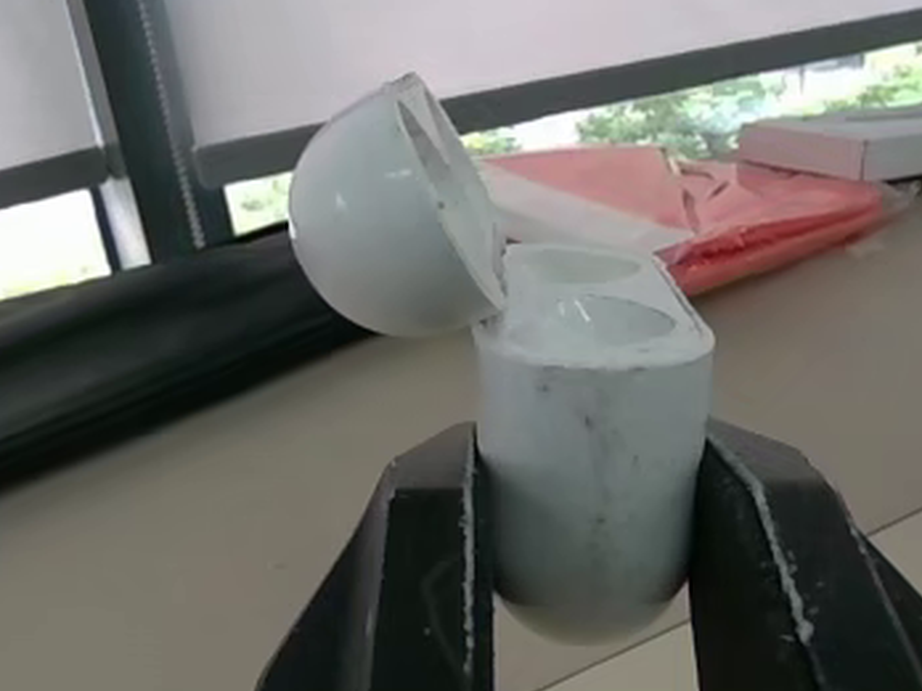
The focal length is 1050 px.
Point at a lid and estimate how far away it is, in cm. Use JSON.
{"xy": [390, 218], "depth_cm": 8.0}
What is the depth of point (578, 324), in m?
0.09
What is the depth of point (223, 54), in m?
0.69
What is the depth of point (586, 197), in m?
0.47
